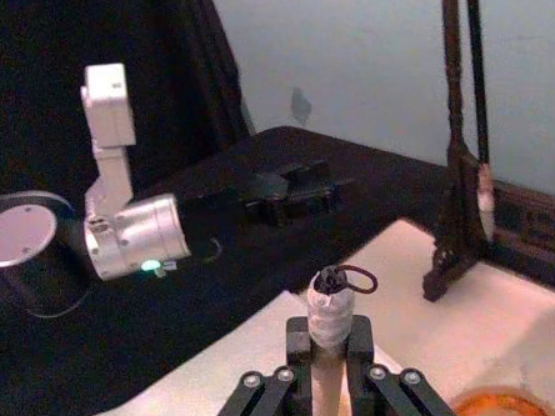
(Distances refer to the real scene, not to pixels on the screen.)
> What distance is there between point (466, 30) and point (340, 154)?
Around 29.9 cm, point to point.
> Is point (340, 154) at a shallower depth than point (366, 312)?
No
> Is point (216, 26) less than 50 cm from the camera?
No
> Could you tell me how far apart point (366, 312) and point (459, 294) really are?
About 8.8 cm, straight-line.
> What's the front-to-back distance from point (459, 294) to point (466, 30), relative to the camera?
That's about 8.0 cm.
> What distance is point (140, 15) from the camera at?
Estimated at 93.2 cm.
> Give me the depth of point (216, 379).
Somewhere near 44.8 cm.
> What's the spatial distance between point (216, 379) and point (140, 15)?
It's about 74.0 cm.
